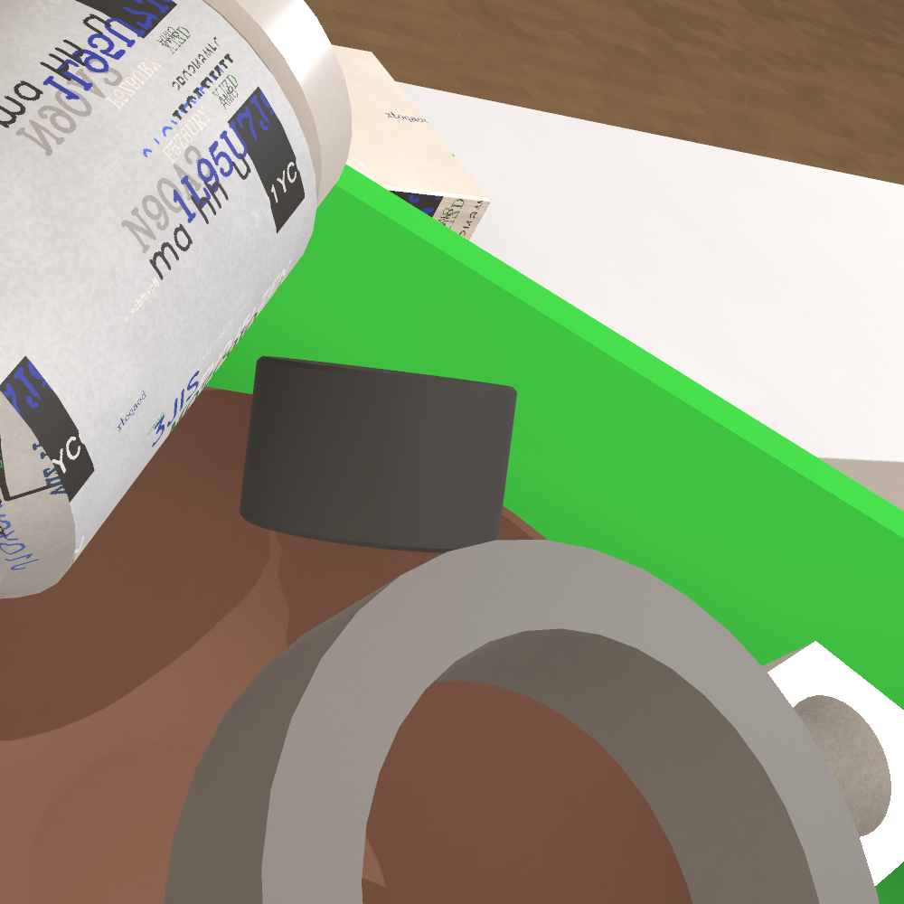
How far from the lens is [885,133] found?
131.10 inches

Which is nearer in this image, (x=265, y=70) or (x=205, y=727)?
(x=265, y=70)

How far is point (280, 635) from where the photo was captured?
31.5 centimetres

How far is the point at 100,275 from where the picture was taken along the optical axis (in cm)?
19.9

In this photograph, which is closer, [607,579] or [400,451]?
[607,579]

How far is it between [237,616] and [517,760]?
6.3cm

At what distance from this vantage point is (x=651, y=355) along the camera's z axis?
347 mm

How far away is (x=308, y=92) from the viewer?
0.779ft

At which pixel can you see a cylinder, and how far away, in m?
[376, 456], 0.266 m

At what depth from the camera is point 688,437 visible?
0.342 meters

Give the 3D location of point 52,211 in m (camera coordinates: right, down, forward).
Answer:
(-0.050, -0.030, 0.196)

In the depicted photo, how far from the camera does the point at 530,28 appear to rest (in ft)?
9.163

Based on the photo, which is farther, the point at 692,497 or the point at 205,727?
the point at 692,497

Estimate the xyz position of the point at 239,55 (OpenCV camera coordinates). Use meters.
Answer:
(-0.030, -0.057, 0.223)

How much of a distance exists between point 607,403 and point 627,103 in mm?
2479

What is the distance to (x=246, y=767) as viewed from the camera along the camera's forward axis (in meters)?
0.182

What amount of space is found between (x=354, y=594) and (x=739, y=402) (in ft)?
0.781

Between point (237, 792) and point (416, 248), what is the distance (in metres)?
0.182
